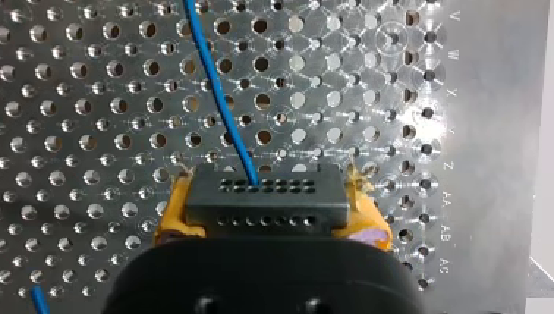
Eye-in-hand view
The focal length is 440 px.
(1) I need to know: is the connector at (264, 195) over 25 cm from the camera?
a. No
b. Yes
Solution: a.
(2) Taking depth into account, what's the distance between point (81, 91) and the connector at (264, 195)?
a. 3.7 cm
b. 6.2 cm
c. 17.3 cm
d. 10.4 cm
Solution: c.
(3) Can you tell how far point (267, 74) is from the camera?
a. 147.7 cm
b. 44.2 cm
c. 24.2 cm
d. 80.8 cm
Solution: c.
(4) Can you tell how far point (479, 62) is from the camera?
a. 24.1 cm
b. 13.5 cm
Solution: a.
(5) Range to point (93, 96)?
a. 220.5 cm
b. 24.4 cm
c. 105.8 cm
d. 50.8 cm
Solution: b.
